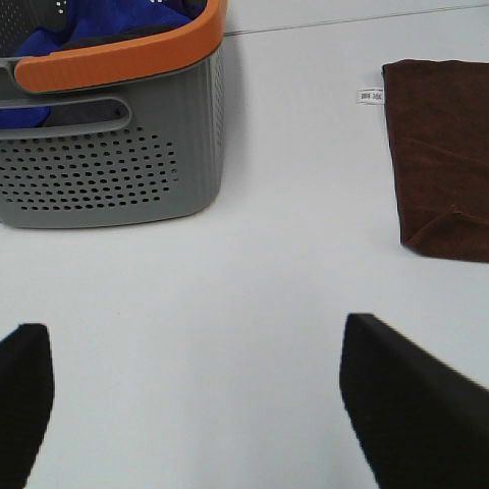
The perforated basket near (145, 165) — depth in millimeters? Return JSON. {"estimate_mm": 419}
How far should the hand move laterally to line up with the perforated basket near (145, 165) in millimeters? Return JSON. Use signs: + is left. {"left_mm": 34}
